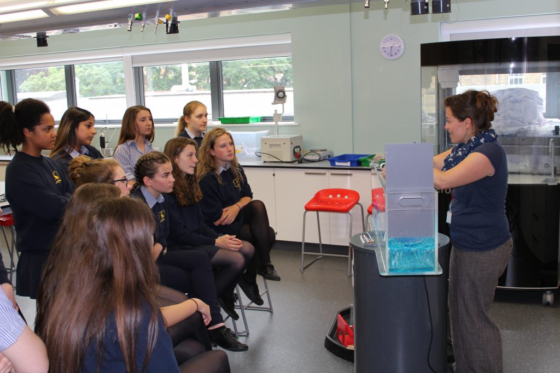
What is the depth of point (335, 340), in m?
3.04
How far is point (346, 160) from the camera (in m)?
4.73
